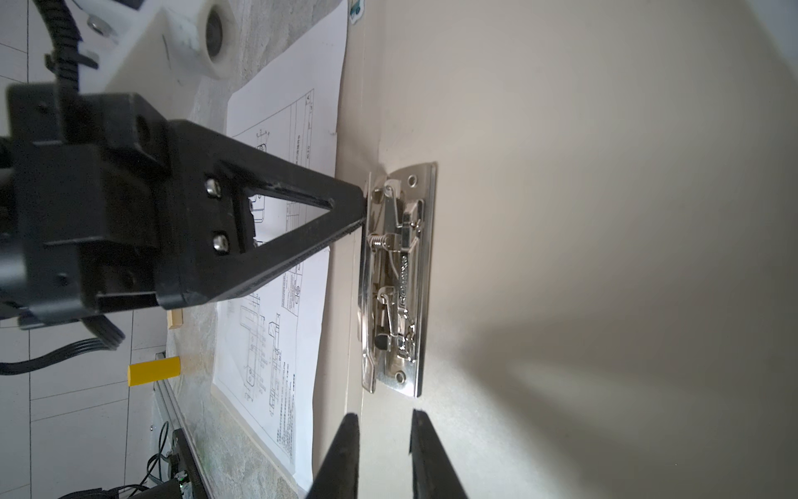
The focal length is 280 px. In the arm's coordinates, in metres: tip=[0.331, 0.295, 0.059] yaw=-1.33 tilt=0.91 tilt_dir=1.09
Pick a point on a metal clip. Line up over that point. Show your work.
Metal clip: at (401, 280)
Where the gripper would land: (448, 387)
Error right in the picture ≈ -0.022 m
Error up in the picture ≈ 0.044 m
Picture right, in the arm's axes = (cos(yaw), sin(yaw)) = (cos(-1.33), sin(-1.33)) = (0.238, -0.971)
Picture up, in the arm's axes = (-sin(yaw), cos(yaw)) = (0.971, 0.238)
Move = error right * picture right + error up * picture up = -0.022 * (0.238, -0.971) + 0.044 * (0.971, 0.238) = (0.037, 0.032) m
New position = tip + move = (0.331, 0.295) + (0.037, 0.032) = (0.368, 0.327) m
Length of the move = sqrt(0.037^2 + 0.032^2) = 0.049 m
Already lined up (within 0.02 m)? 0.049 >= 0.02, so no
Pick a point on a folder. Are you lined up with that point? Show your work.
Folder: at (604, 215)
Where the gripper would land: (448, 387)
Error right in the picture ≈ 0.058 m
Error up in the picture ≈ 0.062 m
Picture right, in the arm's axes = (cos(yaw), sin(yaw)) = (cos(-1.33), sin(-1.33)) = (0.238, -0.971)
Picture up, in the arm's axes = (-sin(yaw), cos(yaw)) = (0.971, 0.238)
Move = error right * picture right + error up * picture up = 0.058 * (0.238, -0.971) + 0.062 * (0.971, 0.238) = (0.074, -0.042) m
New position = tip + move = (0.331, 0.295) + (0.074, -0.042) = (0.405, 0.253) m
Length of the move = sqrt(0.074^2 + (-0.042)^2) = 0.085 m
Lined up (within 0.02 m)? 0.085 >= 0.02, so no
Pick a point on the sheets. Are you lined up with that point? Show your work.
Sheets: at (267, 367)
Where the gripper would land: (448, 387)
Error right in the picture ≈ -0.178 m
Error up in the picture ≈ -0.024 m, ignoring height (the point only appears above the landing spot because of the viewpoint)
Picture right, in the arm's axes = (cos(yaw), sin(yaw)) = (cos(-1.33), sin(-1.33)) = (0.238, -0.971)
Picture up, in the arm's axes = (-sin(yaw), cos(yaw)) = (0.971, 0.238)
Move = error right * picture right + error up * picture up = -0.178 * (0.238, -0.971) + (-0.024) * (0.971, 0.238) = (-0.066, 0.167) m
New position = tip + move = (0.331, 0.295) + (-0.066, 0.167) = (0.265, 0.462) m
Length of the move = sqrt((-0.066)^2 + 0.167^2) = 0.180 m
Lined up (within 0.02 m)? 0.180 >= 0.02, so no
